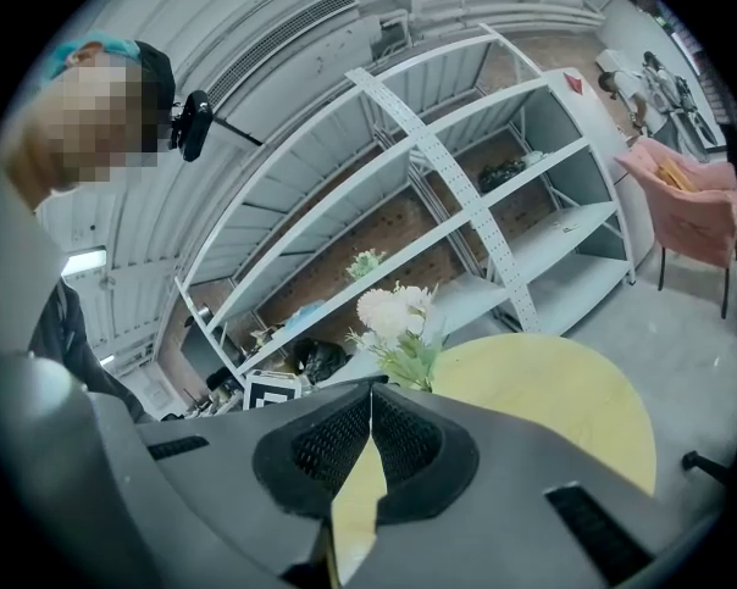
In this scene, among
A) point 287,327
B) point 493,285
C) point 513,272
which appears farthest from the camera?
point 287,327

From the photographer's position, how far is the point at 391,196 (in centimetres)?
130.4

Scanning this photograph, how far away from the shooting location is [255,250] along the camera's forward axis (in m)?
1.604

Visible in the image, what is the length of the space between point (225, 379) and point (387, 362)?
2.453 metres

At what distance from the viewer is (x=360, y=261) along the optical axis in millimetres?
1044

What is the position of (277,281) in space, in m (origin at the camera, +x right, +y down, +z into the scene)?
(-0.795, -0.118, 1.526)

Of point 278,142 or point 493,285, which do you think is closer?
point 493,285

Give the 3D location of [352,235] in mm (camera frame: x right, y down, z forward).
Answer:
(-138, -486, 1489)

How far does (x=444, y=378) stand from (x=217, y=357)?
7.019ft

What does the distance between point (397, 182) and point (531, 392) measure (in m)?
1.289

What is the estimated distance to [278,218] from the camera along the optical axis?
56.74 inches

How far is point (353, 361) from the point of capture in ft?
3.907

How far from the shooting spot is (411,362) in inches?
9.64

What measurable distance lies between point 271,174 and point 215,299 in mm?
1855

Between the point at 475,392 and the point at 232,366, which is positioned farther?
the point at 232,366

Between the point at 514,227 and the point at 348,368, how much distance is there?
1692 millimetres

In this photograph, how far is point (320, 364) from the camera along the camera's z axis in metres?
1.147

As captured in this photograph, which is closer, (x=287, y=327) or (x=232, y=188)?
(x=287, y=327)

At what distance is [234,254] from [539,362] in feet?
6.457

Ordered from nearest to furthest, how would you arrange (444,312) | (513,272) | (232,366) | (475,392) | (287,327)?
(475,392), (513,272), (444,312), (287,327), (232,366)

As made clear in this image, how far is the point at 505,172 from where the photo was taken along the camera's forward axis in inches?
29.75

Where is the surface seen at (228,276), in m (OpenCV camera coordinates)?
(-1.466, -0.193, 1.679)

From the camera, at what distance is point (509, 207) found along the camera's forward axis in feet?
3.953
